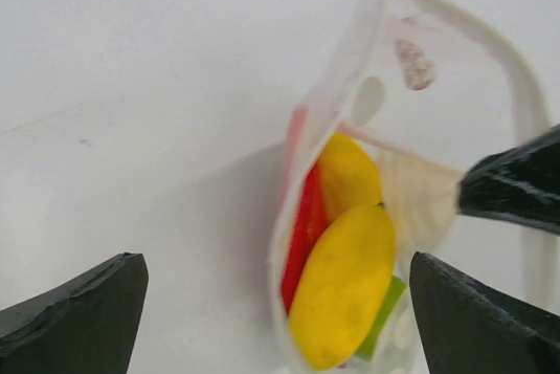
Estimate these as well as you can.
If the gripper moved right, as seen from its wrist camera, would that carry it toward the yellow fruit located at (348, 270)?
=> yes
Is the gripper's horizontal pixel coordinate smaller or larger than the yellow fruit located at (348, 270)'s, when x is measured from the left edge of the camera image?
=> smaller
